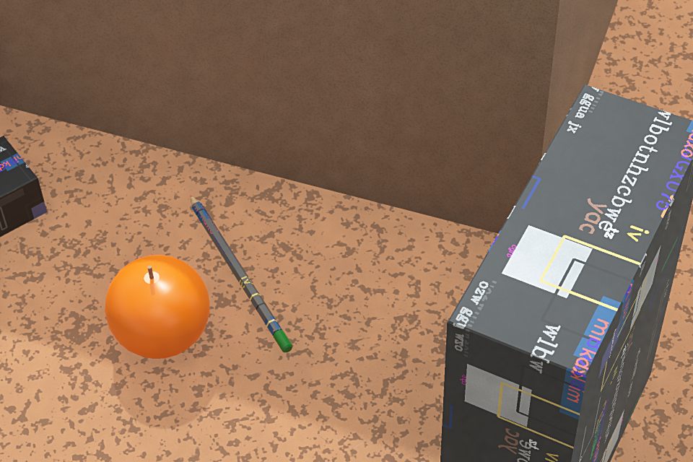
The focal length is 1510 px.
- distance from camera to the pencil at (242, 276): 94.4 cm
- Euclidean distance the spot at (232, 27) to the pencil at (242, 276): 15.5 cm
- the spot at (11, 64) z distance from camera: 101.2 cm
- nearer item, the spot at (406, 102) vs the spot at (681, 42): the spot at (406, 102)
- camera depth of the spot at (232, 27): 90.8 cm
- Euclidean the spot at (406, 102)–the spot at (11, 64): 28.3 cm
